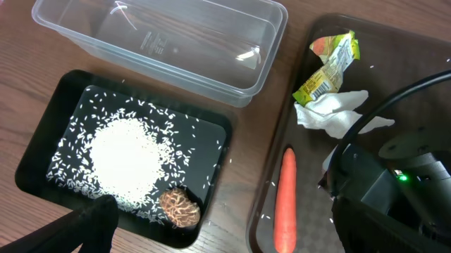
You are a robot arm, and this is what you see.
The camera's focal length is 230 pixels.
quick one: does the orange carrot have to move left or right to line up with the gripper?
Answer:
Left
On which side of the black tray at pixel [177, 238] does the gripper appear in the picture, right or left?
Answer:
Right
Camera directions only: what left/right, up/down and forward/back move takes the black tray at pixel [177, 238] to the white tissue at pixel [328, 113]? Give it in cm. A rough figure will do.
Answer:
Right: 21 centimeters, up: 18 centimeters and forward: 1 centimeter
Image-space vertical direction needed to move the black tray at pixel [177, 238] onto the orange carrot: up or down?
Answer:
Up
